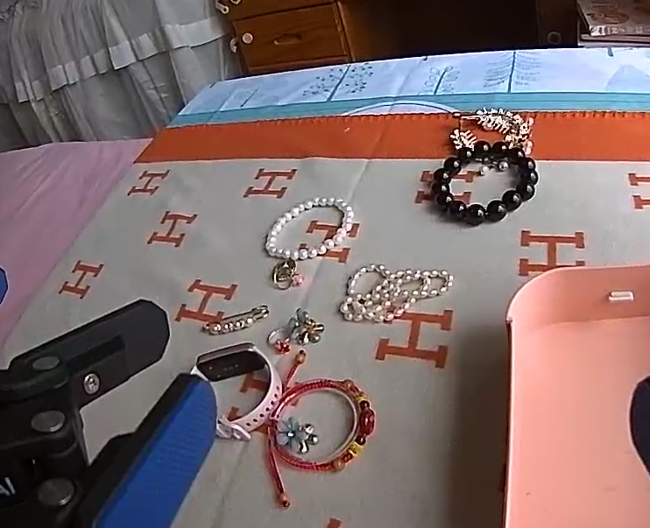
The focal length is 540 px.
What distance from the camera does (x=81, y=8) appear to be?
1438mm

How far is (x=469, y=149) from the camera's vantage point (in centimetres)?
43.1

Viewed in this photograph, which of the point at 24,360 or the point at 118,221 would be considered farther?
the point at 118,221

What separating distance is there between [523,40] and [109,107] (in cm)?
130.4

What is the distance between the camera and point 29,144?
6.410 ft

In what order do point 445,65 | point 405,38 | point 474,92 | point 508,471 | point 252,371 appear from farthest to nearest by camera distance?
1. point 405,38
2. point 445,65
3. point 474,92
4. point 252,371
5. point 508,471

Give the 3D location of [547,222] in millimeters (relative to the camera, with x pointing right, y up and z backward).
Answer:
(161, 29, -364)

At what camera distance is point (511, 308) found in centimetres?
26.4

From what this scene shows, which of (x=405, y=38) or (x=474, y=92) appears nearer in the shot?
(x=474, y=92)

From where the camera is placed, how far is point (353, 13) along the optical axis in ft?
4.202

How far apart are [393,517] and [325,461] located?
0.051 m

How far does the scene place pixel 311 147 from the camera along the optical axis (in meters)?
0.533

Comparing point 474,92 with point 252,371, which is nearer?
point 252,371

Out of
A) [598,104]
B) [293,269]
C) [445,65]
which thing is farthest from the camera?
[445,65]

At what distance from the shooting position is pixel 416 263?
0.377 m

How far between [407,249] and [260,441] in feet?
0.570

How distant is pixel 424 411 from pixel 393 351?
4.8cm

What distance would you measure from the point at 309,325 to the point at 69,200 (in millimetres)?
753

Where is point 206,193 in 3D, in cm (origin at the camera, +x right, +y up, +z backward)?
(-12.2, 6.9, -53.2)

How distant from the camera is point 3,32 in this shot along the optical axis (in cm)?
167.3

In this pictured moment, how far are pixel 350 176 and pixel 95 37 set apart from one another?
1.396 metres

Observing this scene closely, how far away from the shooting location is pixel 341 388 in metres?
0.317

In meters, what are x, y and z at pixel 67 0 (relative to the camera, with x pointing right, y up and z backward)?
(-0.886, 0.823, -1.458)
